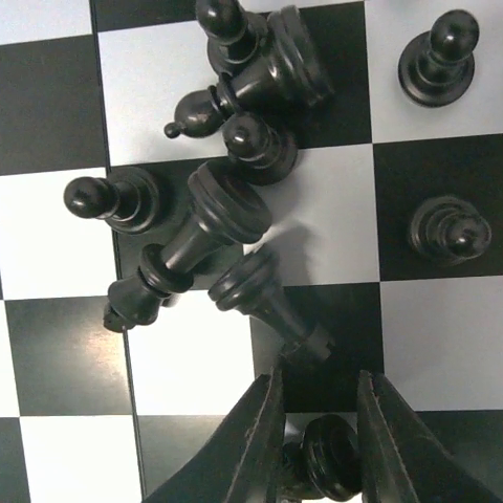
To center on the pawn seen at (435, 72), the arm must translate right.
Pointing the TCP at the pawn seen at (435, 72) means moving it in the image up.
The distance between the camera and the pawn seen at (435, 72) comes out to 81 mm.
